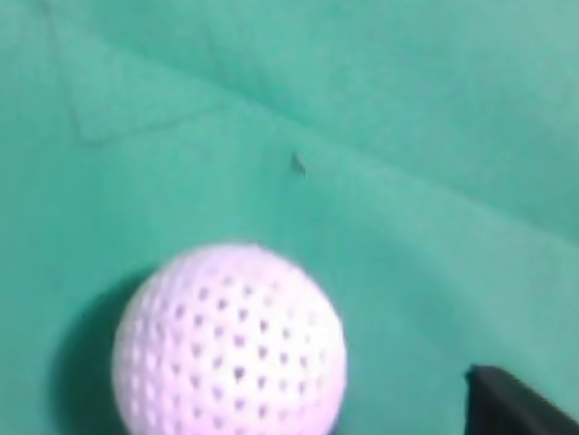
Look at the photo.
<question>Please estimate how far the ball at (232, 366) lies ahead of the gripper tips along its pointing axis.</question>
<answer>1.2 cm</answer>
